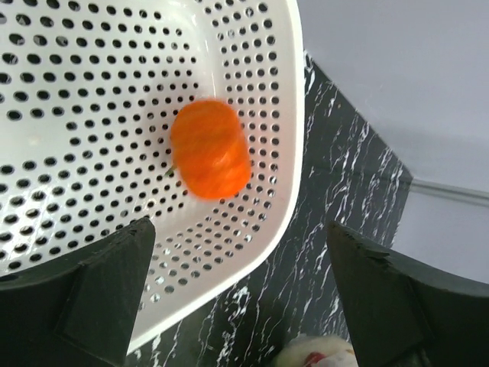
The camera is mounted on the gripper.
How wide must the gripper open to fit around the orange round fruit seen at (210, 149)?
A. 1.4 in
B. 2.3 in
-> B.
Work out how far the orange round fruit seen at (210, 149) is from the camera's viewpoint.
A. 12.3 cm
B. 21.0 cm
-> B.
